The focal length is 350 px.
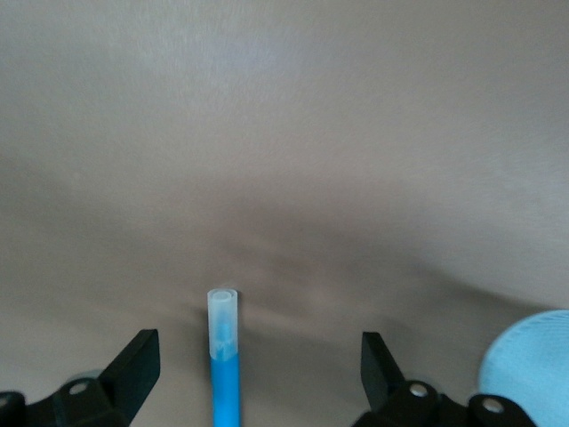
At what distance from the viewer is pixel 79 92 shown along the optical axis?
0.165m

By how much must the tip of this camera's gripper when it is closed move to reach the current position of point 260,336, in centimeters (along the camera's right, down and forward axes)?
(-0.3, 0.8, 2.7)

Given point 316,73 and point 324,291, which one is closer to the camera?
point 316,73

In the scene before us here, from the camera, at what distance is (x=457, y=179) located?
17.0cm

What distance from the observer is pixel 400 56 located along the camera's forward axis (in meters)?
0.159

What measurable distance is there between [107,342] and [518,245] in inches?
9.05

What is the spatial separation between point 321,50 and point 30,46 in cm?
13.7

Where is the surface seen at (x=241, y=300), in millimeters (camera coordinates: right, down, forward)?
(-25, 46, 187)

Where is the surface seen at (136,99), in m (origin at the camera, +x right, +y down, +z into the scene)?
(-0.073, -0.056, 0.165)

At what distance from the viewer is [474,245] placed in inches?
6.97

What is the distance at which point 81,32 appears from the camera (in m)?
0.159

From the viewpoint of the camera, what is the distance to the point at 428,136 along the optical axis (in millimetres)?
166

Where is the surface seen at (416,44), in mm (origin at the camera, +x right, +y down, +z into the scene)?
(60, -79, 157)

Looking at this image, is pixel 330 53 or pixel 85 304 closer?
pixel 330 53

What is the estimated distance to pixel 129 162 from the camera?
172 millimetres

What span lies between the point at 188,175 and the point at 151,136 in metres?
0.026

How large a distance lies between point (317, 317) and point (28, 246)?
16.0cm

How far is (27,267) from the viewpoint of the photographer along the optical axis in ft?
0.606

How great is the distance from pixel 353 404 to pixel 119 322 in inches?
5.57

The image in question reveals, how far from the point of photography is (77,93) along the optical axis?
0.542 feet

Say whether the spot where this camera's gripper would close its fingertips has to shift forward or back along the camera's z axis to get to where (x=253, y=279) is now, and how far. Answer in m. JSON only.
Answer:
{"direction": "forward", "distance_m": 0.020}

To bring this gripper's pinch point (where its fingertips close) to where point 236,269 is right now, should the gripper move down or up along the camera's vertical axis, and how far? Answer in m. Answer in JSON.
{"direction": "up", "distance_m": 0.031}

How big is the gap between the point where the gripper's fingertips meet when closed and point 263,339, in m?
0.029

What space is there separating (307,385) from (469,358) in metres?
0.092

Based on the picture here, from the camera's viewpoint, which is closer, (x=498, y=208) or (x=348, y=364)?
(x=498, y=208)
